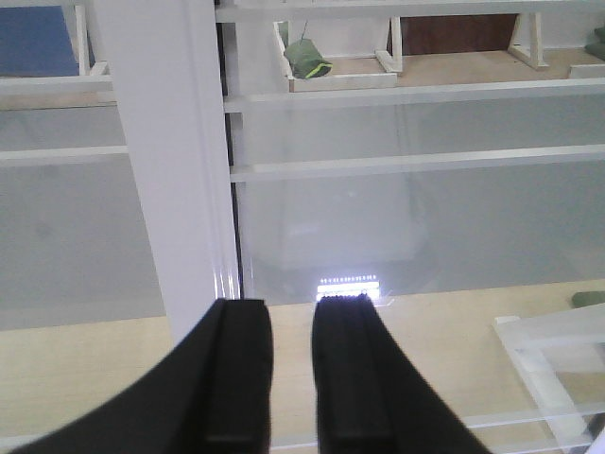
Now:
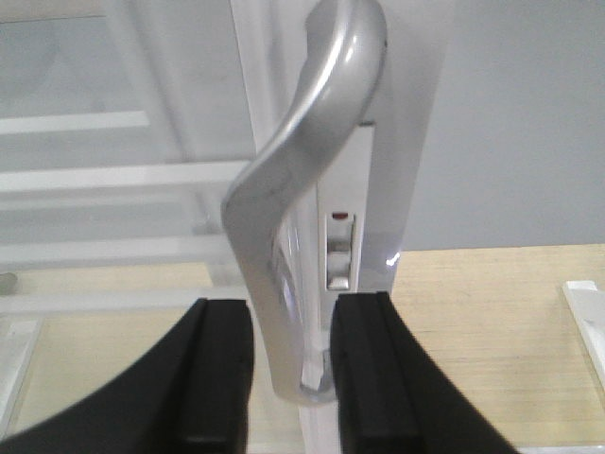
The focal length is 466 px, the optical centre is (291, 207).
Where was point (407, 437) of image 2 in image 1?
on the gripper
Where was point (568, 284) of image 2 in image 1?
[496, 319]
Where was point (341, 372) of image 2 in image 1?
on the gripper
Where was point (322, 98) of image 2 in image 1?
out of view
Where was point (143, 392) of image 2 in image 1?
on the gripper
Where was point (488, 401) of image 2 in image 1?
hidden
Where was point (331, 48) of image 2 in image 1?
out of view
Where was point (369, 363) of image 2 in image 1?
on the gripper
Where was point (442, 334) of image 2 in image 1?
hidden
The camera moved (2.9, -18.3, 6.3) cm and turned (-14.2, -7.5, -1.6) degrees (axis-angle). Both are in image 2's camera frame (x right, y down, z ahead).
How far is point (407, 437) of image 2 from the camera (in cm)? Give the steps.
Same point in image 1: it moves with the camera, so can't triangulate
Depth ≈ 7.1 cm
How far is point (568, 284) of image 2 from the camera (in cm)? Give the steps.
Same point in image 1: (496, 319)
Lens distortion: small
With the camera's turn undone = (496, 319) rotated by (14.2, 7.5, 1.6) degrees = (564, 212)
Shift in y = 212 − 284 = -72 px
Pixels from centre = 212 − 207 = 5 px
Depth = (focal length × move down − pixels from centre × move ahead) / shift = (466 × (-18.3) − 5 × 6.3) / (-72) = (-8527.8 − 31.5) / (-72) = -8559.3 / (-72) = 118.9 cm
